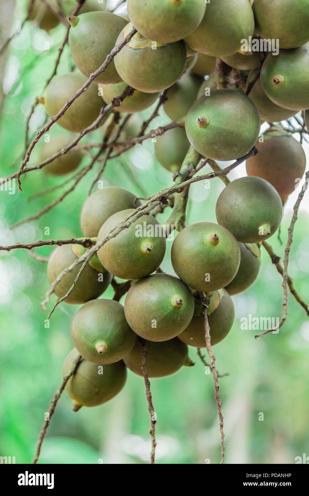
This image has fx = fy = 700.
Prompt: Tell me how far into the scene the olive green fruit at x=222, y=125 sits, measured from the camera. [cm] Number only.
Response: 41.2

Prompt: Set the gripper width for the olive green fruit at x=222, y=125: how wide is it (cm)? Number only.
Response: 4.4

